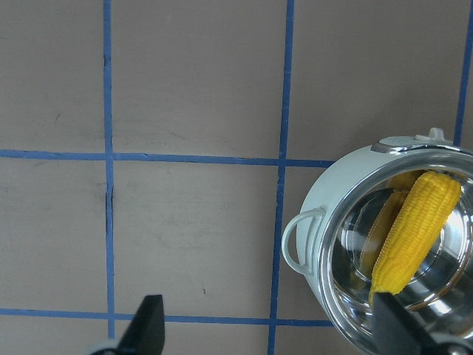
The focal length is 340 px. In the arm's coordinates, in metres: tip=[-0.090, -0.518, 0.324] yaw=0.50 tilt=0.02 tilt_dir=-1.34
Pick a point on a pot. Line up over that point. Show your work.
Pot: at (342, 205)
Where the gripper would land: (248, 190)
Offset right in the picture ≈ 0.092 m
Offset up in the picture ≈ 0.007 m, after correcting for the viewing angle (in raw pixels, the point is below the landing spot)
Picture right, in the arm's axes = (cos(yaw), sin(yaw)) = (cos(0.50), sin(0.50)) = (0.878, 0.479)
Picture up, in the arm's axes = (-sin(yaw), cos(yaw)) = (-0.479, 0.878)
Move = offset right × picture right + offset up × picture up = 0.092 × (0.878, 0.479) + 0.007 × (-0.479, 0.878) = (0.077, 0.050) m
New position = tip + move = (-0.090, -0.518) + (0.077, 0.050) = (-0.013, -0.468) m
Length of the move = √(0.077² + 0.050²) = 0.092 m
Lined up to begin with (within 0.02 m)? 0.092 ≥ 0.02, so no
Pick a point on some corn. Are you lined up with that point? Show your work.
Corn: at (432, 199)
Where the gripper would land: (248, 190)
Offset right in the picture ≈ 0.208 m
Offset up in the picture ≈ 0.003 m
Picture right, in the arm's axes = (cos(yaw), sin(yaw)) = (cos(0.50), sin(0.50)) = (0.878, 0.479)
Picture up, in the arm's axes = (-sin(yaw), cos(yaw)) = (-0.479, 0.878)
Move = offset right × picture right + offset up × picture up = 0.208 × (0.878, 0.479) + 0.003 × (-0.479, 0.878) = (0.181, 0.102) m
New position = tip + move = (-0.090, -0.518) + (0.181, 0.102) = (0.091, -0.416) m
Length of the move = √(0.181² + 0.102²) = 0.208 m
Lined up (within 0.02 m)? 0.208 ≥ 0.02, so no
